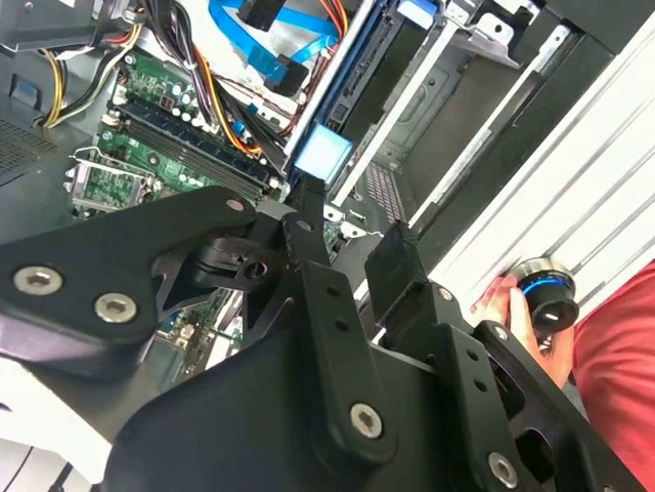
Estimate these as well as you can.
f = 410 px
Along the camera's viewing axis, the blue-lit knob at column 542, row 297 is 40 cm out.
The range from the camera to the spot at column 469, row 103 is 28 cm.
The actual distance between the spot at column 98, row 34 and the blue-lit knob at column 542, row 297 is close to 43 cm.
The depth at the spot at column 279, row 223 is 11 cm.
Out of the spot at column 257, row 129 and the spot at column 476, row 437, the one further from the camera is the spot at column 257, row 129.
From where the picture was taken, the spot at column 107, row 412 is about 6 cm away.
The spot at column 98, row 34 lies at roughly 26 cm from the camera.
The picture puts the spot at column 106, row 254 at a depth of 7 cm.
